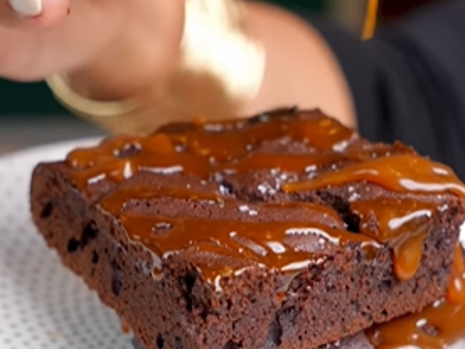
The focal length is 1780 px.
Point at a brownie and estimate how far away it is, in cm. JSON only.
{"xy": [250, 238], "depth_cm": 32.1}
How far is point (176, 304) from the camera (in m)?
0.32
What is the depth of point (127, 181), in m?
0.35
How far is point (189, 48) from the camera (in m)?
0.42
